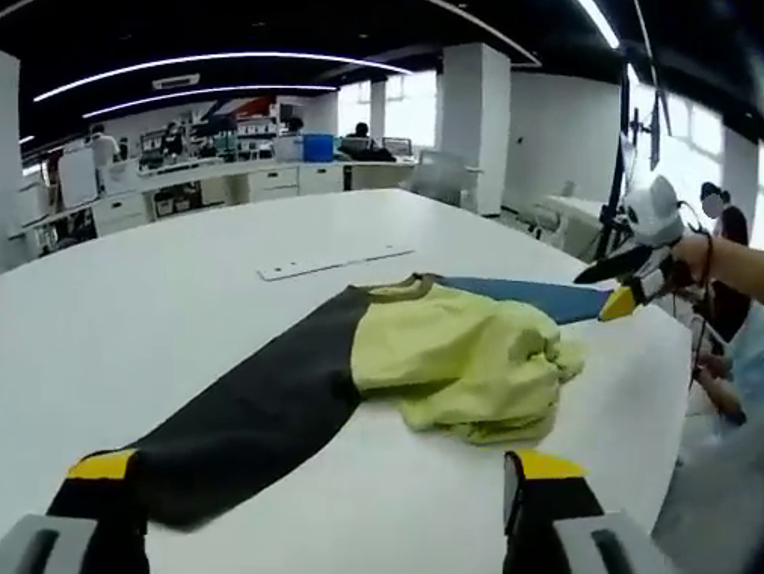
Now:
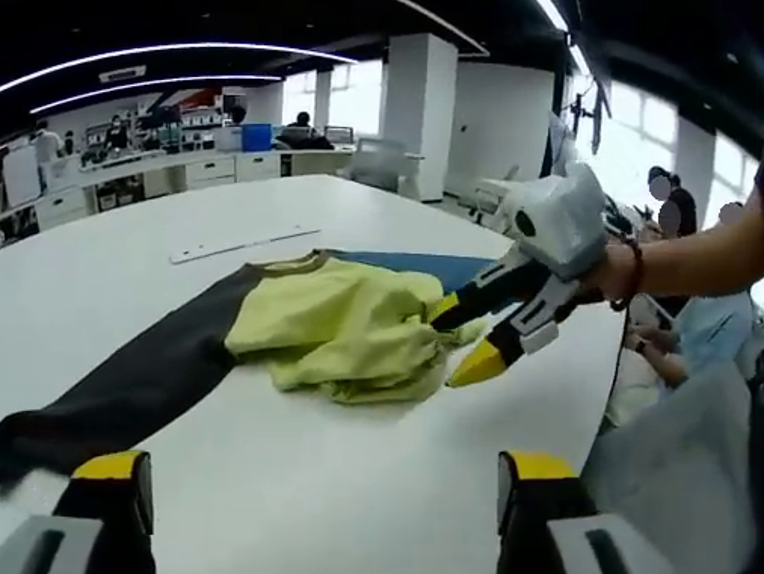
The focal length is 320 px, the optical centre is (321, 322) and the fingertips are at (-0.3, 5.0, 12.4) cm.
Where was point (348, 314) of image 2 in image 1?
[475, 351]
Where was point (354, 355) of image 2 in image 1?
[495, 397]
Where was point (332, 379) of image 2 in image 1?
[472, 421]
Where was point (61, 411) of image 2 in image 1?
[167, 449]
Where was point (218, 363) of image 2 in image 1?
[343, 399]
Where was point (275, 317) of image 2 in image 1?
[405, 352]
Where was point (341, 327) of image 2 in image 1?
[470, 363]
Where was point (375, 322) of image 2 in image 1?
[511, 362]
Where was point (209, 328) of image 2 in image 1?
[323, 358]
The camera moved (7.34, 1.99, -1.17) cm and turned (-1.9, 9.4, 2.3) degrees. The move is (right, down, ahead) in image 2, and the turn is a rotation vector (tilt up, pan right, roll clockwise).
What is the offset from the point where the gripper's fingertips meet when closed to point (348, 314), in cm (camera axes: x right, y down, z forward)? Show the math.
In image 1: (475, 351)
Lens distortion: too large to triangulate
Depth ~ 29.5 cm
Right of the camera = (x - centre x) * depth / focal length = (348 - 321) * 29.5 / 320 = 2.5 cm
Down from the camera = (y - centre y) * depth / focal length = (314 - 322) * 29.5 / 320 = -0.7 cm
From the fingertips = (right, down, depth) - fingertips = (2.5, -0.7, 29.5) - (-0.3, 5.0, 12.4) = (2.8, -5.7, 17.1) cm
Between the fingers? no
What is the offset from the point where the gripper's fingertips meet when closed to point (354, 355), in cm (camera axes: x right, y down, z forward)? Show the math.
In image 1: (495, 397)
Lens distortion: too large to triangulate
Depth ~ 25.6 cm
Right of the camera = (x - centre x) * depth / focal length = (354 - 321) * 25.6 / 320 = 2.6 cm
Down from the camera = (y - centre y) * depth / focal length = (355 - 322) * 25.6 / 320 = 2.6 cm
From the fingertips = (right, down, depth) - fingertips = (2.6, 2.6, 25.6) - (-0.3, 5.0, 12.4) = (2.9, -2.4, 13.2) cm
Between the fingers? no
